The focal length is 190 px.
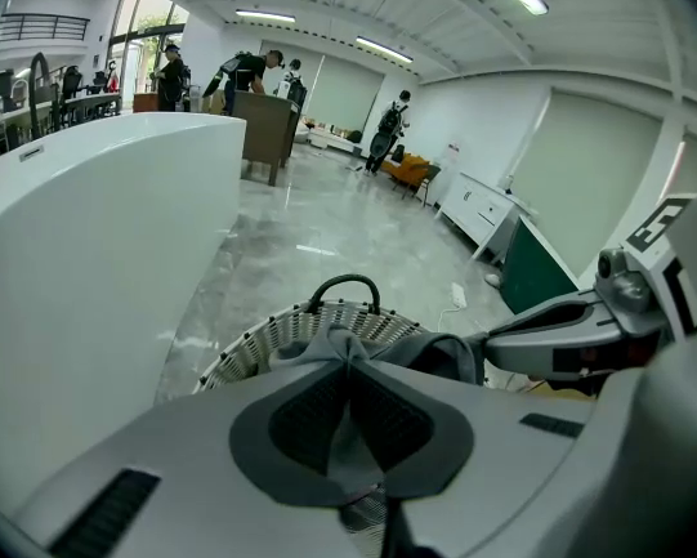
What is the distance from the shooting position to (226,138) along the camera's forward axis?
574 millimetres

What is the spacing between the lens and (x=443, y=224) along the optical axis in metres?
2.616

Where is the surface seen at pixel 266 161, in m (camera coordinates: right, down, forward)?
(-0.704, -0.992, 1.410)

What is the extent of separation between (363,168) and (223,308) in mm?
4117

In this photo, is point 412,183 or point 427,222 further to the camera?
point 412,183

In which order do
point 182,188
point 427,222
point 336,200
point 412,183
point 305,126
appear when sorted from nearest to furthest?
1. point 182,188
2. point 336,200
3. point 427,222
4. point 412,183
5. point 305,126

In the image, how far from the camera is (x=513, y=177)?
1.849 m

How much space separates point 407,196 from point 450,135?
1.559 m

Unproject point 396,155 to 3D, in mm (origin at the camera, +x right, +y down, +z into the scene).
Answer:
(1098, -2790, 3855)

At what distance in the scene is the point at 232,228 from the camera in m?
0.974

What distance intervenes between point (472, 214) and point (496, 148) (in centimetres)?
129.6

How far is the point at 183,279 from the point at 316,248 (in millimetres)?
707

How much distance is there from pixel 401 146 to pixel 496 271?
3.481 meters

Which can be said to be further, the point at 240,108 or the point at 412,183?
the point at 412,183

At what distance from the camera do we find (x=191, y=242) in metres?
0.543

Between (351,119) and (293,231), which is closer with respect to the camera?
(293,231)

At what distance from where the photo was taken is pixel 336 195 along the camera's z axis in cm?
193.2

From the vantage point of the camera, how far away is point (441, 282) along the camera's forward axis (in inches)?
53.30

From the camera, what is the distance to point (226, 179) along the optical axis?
71.9 centimetres

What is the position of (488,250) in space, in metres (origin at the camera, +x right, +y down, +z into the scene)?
(1.873, -0.350, 2.265)

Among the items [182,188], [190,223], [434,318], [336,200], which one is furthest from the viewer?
[336,200]

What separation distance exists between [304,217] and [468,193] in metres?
2.087

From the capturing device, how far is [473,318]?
3.843 ft
